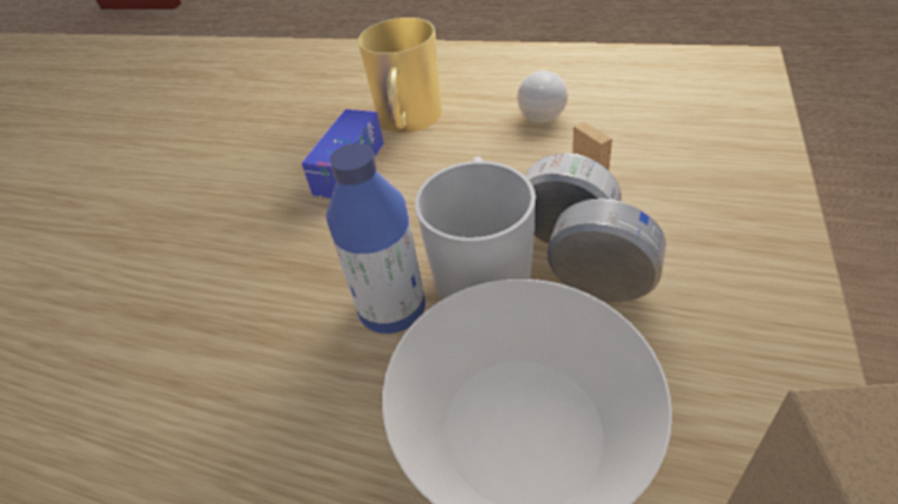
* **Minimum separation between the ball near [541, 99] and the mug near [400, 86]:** 9.1 cm
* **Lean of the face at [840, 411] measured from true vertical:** 90°
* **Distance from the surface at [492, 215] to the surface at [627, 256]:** 12.5 cm
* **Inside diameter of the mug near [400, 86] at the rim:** 8.3 cm
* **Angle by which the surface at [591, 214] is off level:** 18°
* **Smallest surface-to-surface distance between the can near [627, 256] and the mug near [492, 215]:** 1.1 cm
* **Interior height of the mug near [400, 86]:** 10.1 cm
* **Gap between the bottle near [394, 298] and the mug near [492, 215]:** 0.7 cm
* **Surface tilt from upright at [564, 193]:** 0°
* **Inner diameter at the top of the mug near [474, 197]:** 8.5 cm
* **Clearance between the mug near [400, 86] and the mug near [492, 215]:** 13.6 cm
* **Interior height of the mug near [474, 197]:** 9.2 cm
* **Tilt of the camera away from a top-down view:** 44°
